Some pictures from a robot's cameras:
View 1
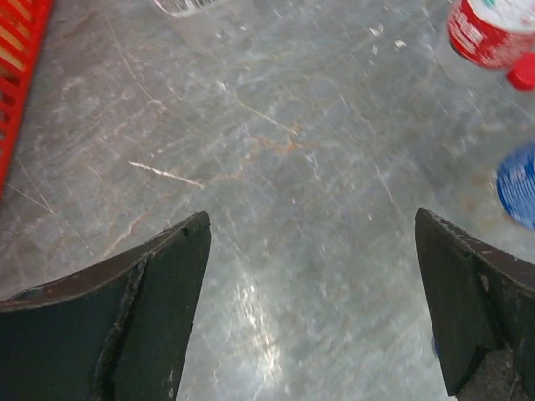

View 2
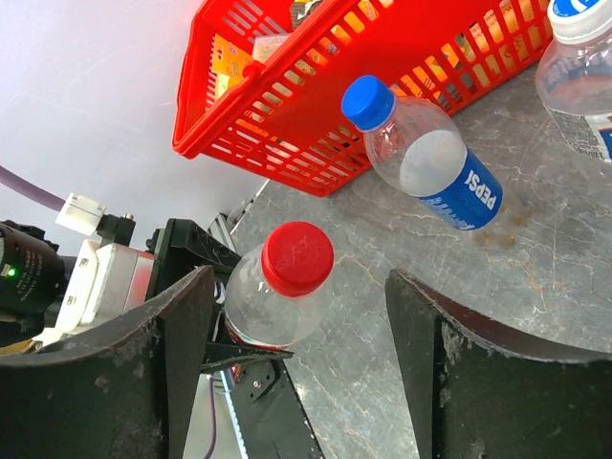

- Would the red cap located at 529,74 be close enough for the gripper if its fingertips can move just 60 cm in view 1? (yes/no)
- Yes.
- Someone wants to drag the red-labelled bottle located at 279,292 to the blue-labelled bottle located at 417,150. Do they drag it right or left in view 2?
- Right.
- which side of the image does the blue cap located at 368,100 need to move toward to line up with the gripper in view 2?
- Left.
